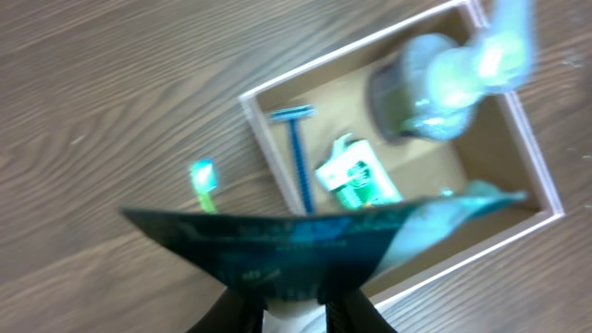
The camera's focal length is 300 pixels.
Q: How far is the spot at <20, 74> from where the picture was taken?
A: 309 mm
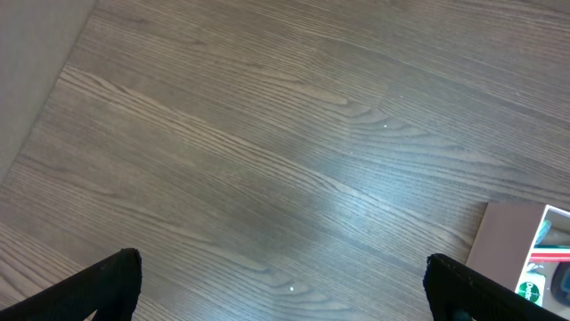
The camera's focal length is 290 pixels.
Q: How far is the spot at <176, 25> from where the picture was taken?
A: 494 mm
